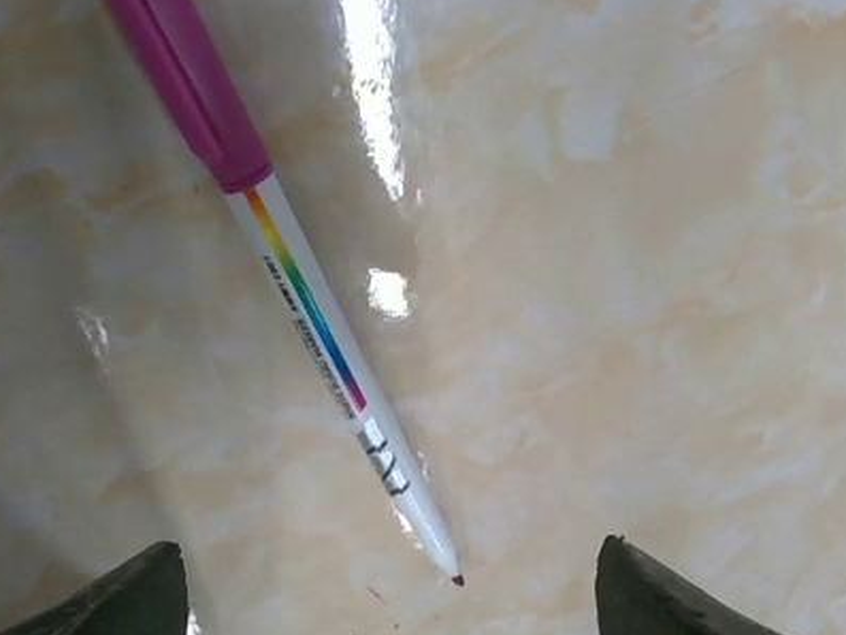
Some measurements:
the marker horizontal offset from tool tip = Left 4cm
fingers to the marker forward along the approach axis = 6cm
